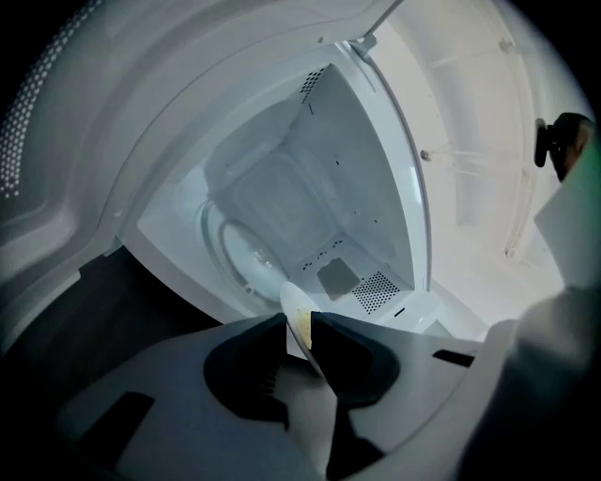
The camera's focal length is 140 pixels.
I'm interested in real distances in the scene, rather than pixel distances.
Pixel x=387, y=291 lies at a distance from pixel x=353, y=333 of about 0.180 m.
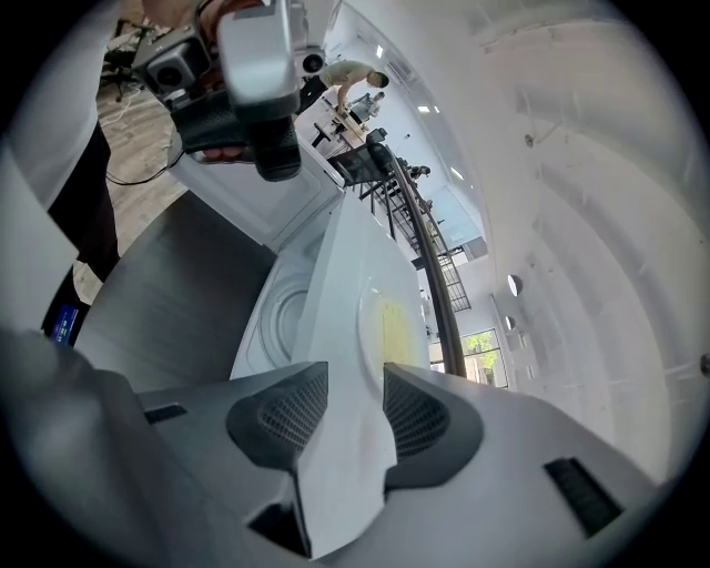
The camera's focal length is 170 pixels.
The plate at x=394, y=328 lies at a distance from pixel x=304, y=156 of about 0.301 m.
